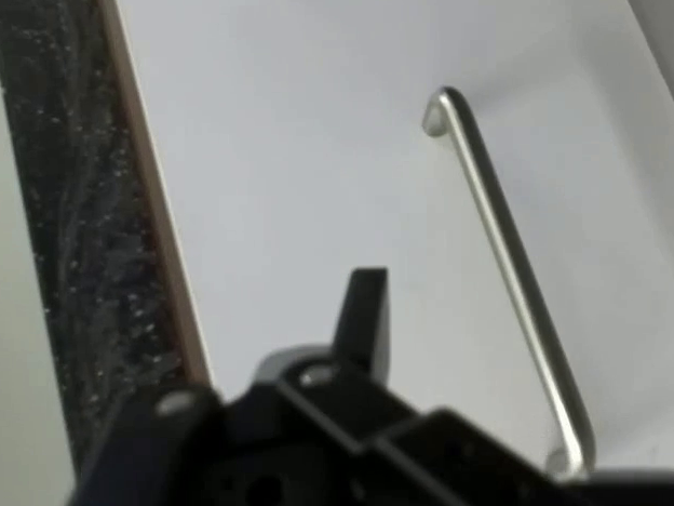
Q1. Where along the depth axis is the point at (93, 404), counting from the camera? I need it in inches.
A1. 10.8 inches.

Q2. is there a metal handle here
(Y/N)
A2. Y.

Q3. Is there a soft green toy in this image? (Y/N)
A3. N.

